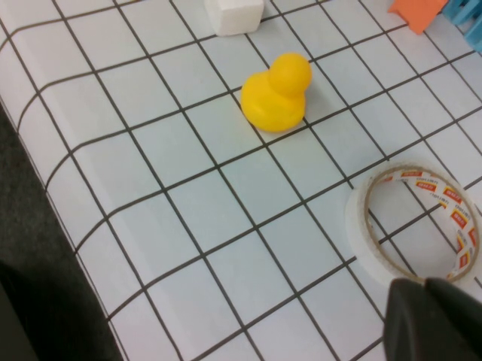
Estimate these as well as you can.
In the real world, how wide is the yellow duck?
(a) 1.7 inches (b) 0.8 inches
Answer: (a) 1.7 inches
